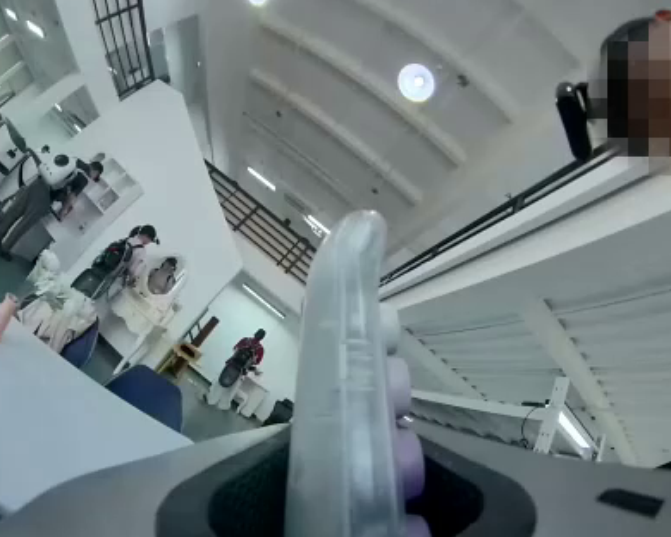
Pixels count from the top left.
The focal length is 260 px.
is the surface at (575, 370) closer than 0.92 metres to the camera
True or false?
false

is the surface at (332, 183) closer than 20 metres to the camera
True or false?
true

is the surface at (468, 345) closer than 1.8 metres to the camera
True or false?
false

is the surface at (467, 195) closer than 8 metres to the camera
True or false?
true

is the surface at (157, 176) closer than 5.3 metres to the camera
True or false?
true

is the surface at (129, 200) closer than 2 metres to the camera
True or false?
false

